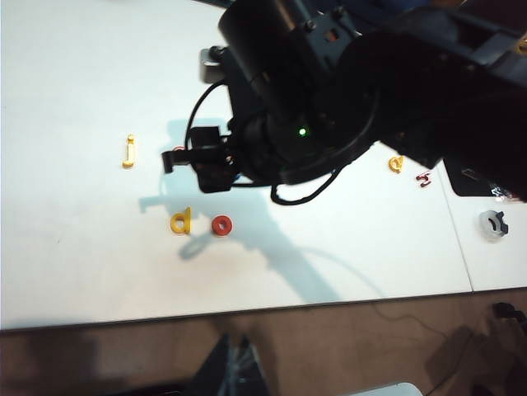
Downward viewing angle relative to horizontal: 59 deg
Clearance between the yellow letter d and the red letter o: 2.6 centimeters
